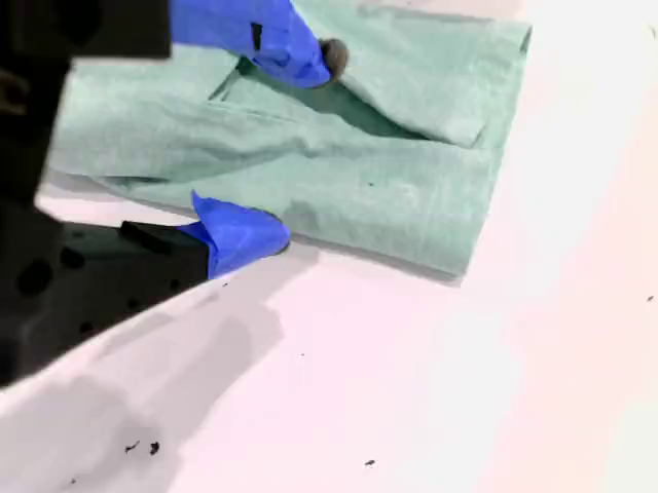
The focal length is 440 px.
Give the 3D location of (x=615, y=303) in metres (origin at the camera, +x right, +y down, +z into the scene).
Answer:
(0.095, 0.026, 0.163)

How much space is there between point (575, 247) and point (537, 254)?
1.6 centimetres

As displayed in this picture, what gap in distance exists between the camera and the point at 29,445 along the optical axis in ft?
0.449

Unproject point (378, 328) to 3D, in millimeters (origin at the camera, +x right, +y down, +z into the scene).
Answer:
(10, 35, 156)

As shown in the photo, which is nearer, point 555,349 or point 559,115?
point 555,349

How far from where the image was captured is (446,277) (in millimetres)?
168

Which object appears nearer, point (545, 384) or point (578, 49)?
point (545, 384)

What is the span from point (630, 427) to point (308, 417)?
0.099m

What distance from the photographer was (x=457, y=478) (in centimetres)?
13.3

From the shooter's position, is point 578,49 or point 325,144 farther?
point 578,49

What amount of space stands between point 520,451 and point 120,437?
12.1 centimetres

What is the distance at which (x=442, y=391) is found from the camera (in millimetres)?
145

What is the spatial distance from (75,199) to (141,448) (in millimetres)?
105

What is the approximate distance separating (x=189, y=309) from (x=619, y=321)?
0.152 metres

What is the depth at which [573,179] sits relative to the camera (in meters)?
0.194

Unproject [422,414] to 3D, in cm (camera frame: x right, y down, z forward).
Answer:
(2.2, 6.2, 14.2)

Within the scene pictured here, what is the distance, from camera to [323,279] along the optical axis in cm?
16.6

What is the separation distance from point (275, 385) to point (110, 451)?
2.00 inches

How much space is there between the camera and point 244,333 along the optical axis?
155mm

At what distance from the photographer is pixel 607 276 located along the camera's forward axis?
16.9 centimetres

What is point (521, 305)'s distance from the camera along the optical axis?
162 millimetres
